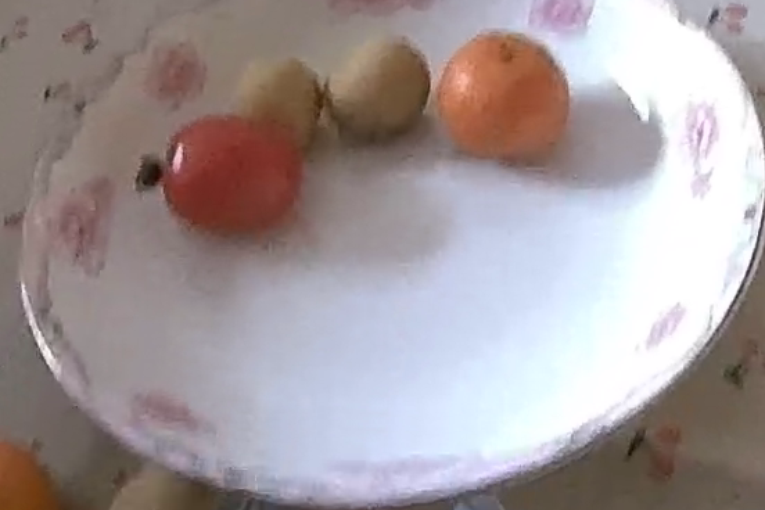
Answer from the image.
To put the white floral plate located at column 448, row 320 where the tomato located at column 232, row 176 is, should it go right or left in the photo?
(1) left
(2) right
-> 1
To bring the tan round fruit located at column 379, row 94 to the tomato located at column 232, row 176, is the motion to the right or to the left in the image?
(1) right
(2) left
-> 2
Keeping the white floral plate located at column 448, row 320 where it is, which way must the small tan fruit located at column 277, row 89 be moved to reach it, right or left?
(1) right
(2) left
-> 1
